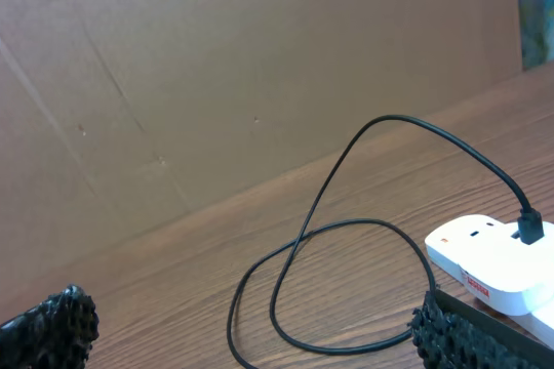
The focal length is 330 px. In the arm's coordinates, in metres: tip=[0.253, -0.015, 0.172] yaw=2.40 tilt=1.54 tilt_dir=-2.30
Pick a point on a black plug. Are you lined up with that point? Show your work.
Black plug: pixel (531, 230)
Where the gripper would land if it went straight down: below the picture
Offset right in the picture ≈ 0.147 m
Offset up in the picture ≈ 0.118 m
Picture right, in the arm's axes = (cos(yaw), sin(yaw)) = (cos(2.40), sin(2.40)) = (-0.737, 0.675)
Picture up, in the arm's axes = (-sin(yaw), cos(yaw)) = (-0.675, -0.737)
Move = offset right × picture right + offset up × picture up = 0.147 × (-0.737, 0.675) + 0.118 × (-0.675, -0.737) = (-0.188, 0.012) m
Goal = tip + move = (0.253, -0.015) + (-0.188, 0.012) = (0.065, -0.003) m
Length of the move = √((-0.188)² + 0.012²) = 0.188 m
Lined up (within 0.02 m)? 0.188 ≥ 0.02, so no
